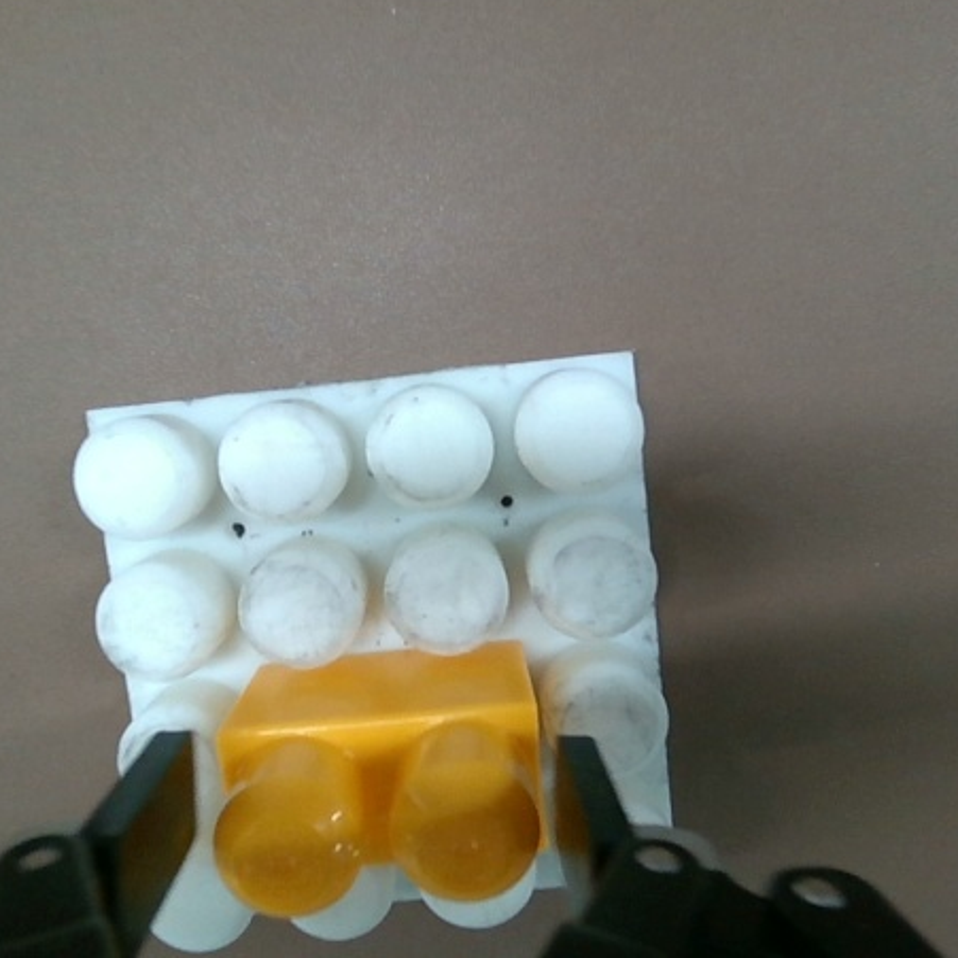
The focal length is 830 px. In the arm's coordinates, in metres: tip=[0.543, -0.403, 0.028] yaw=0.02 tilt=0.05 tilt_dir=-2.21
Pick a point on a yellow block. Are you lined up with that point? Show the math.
Yellow block: pixel (370, 757)
Going straight down, the gripper lands at: (375, 768)
Error right in the picture ≈ 0.000 m
Error up in the picture ≈ 0.008 m
Picture right, in the arm's axes = (cos(yaw), sin(yaw)) = (cos(0.02), sin(0.02)) = (1.000, 0.020)
Picture up, in the arm's axes = (-sin(yaw), cos(yaw)) = (-0.020, 1.000)
Move = error right × picture right + error up × picture up = 0.000 × (1.000, 0.020) + 0.008 × (-0.020, 1.000) = (0.000, 0.008) m
Target = tip + move = (0.543, -0.403) + (0.000, 0.008) = (0.543, -0.395) m
Length of the move = √(0.000² + 0.008²) = 0.008 m
Lined up (within 0.02 m)? 0.008 < 0.02, so yes
